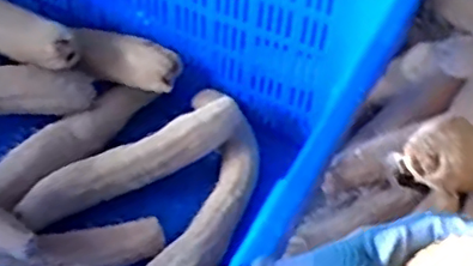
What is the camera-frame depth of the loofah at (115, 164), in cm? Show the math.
Edge pixels: (17, 215), (242, 113)
Physical size parallel to the image plane ≈ 35.7 cm
Apparent size = √((242 - 17)² + (215 - 113)²) = 247 px
Focal length ≈ 710 px
Depth = focal length × physical size / apparent size = 710 × 35.7 / 247 = 102.6 cm
